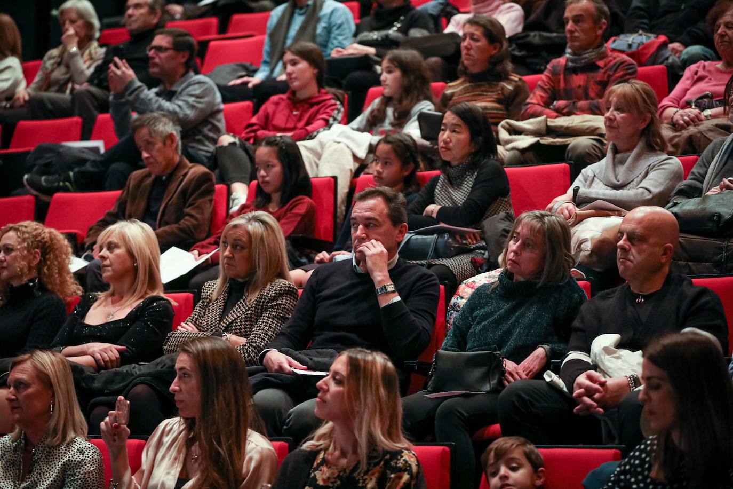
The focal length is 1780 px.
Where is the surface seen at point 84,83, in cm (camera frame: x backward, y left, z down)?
(-1285, 204, -117)

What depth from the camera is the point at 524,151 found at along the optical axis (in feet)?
27.9

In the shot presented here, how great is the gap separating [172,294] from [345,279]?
4.07 ft

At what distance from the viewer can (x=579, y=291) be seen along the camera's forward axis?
5686 mm

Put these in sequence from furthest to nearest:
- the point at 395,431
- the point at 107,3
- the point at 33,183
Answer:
1. the point at 107,3
2. the point at 33,183
3. the point at 395,431

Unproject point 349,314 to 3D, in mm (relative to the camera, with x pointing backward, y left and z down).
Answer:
(-6091, 59, 238)

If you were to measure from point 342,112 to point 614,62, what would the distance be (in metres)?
2.08

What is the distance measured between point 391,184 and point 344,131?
1358mm

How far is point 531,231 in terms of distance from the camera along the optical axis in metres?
5.65

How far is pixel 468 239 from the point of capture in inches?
285

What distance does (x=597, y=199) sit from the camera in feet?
22.8

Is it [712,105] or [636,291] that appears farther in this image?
[712,105]

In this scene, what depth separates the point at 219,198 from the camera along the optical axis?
9.23 meters

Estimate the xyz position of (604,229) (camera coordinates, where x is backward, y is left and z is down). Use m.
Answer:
(-6.38, -0.85, -0.05)

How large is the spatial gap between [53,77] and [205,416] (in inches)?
333

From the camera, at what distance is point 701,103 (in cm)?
824

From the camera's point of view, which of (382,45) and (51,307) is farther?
(382,45)

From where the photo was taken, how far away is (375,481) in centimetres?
434

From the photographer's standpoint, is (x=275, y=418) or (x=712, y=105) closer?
(x=275, y=418)

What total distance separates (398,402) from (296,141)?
547cm

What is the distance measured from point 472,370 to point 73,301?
2943mm

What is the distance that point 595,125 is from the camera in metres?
8.32

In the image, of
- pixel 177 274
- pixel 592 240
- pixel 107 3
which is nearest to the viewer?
pixel 592 240
